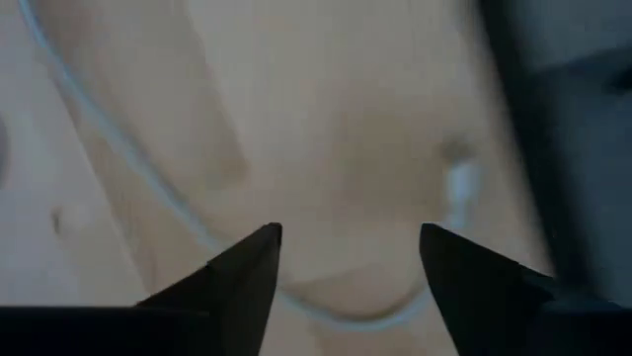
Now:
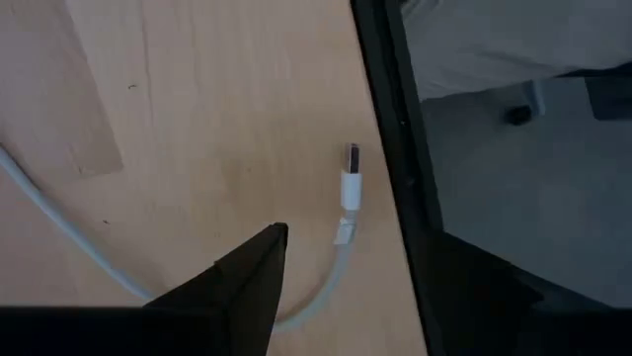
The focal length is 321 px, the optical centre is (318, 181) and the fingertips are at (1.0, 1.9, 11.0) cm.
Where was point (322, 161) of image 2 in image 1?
[426, 160]
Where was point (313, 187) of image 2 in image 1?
[418, 186]
